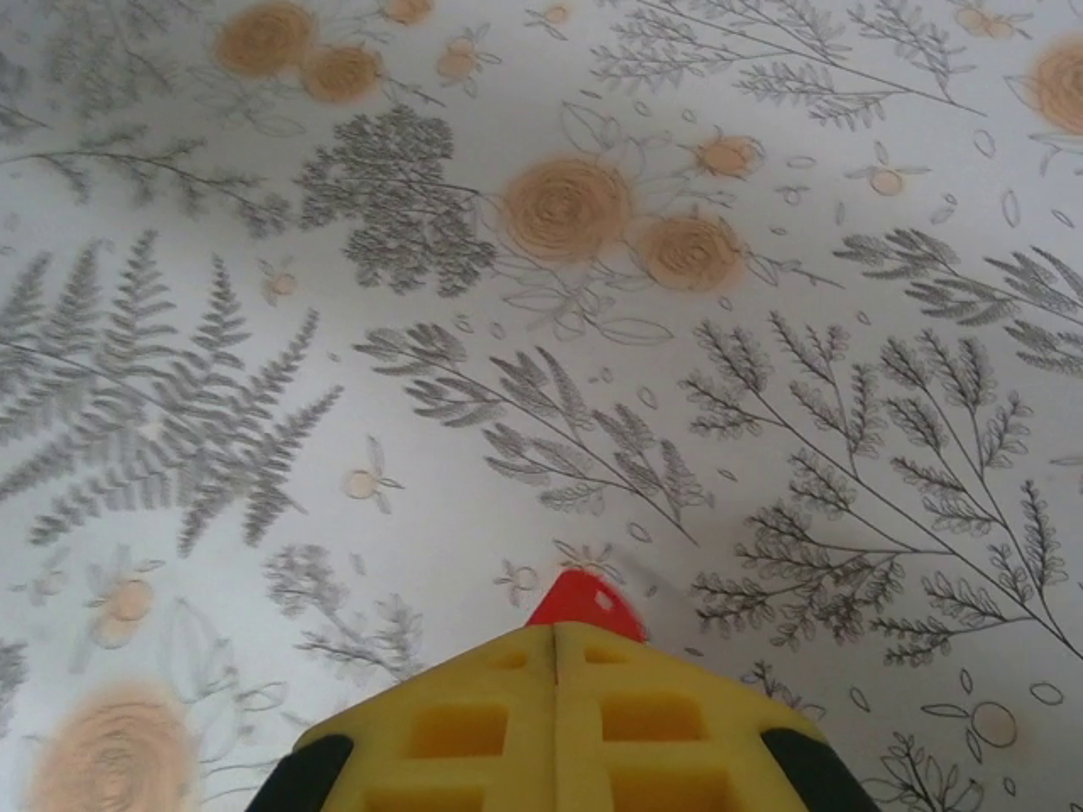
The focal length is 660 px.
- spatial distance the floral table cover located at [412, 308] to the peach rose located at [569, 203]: 5.9cm.
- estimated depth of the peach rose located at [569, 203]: 20.8cm.
